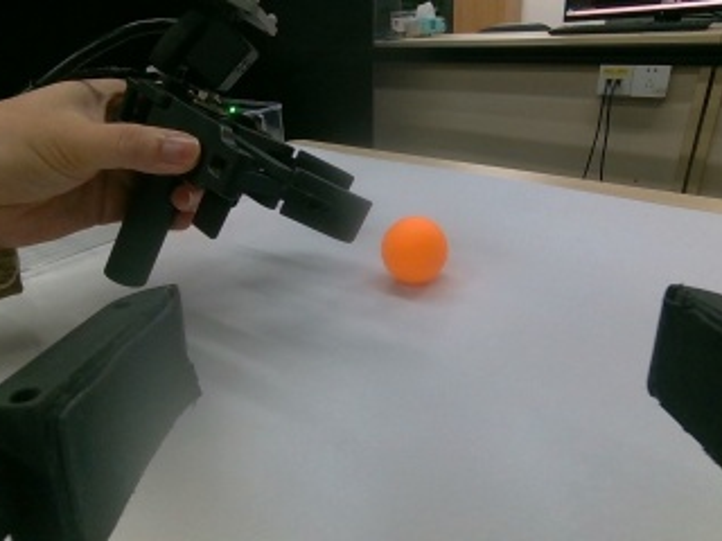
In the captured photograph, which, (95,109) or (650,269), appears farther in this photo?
(650,269)

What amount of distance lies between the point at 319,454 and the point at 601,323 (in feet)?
0.519

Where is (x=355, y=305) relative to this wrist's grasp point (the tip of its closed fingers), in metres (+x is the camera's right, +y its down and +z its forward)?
(-0.014, 0.012, 0.169)

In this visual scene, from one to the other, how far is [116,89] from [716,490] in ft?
1.009

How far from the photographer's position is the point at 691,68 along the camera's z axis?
121.1 centimetres

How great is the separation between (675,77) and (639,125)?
140mm

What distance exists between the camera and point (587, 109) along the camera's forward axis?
1.401 meters

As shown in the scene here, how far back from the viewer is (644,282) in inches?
11.07

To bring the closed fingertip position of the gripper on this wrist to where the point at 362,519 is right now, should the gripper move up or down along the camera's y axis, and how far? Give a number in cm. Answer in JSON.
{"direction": "down", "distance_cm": 7.4}

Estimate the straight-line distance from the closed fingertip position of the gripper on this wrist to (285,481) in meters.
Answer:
0.102

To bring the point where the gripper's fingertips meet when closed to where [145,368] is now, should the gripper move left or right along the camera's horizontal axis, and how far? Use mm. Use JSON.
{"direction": "left", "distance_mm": 45}

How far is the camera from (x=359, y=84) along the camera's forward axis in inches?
48.96

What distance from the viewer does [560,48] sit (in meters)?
1.384

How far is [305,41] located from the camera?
1107 millimetres

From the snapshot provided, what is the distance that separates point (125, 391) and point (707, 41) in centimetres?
148.4

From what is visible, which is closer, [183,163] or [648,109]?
[183,163]

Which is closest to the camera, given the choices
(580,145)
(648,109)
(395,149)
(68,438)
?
(68,438)

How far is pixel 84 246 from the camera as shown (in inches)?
14.45

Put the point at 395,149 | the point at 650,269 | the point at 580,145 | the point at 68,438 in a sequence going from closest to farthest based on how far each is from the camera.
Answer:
1. the point at 68,438
2. the point at 650,269
3. the point at 580,145
4. the point at 395,149

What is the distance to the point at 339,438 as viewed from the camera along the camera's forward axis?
0.634ft

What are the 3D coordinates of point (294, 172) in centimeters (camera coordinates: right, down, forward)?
(-3.0, -4.5, 22.6)

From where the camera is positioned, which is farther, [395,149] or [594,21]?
[395,149]

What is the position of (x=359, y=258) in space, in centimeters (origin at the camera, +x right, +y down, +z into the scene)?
(0.0, -0.8, 33.4)

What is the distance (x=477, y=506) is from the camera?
0.163 metres

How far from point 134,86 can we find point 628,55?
4.658 ft

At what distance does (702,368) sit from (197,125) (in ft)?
0.676

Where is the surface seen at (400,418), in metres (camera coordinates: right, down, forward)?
(0.016, 0.061, 0.201)
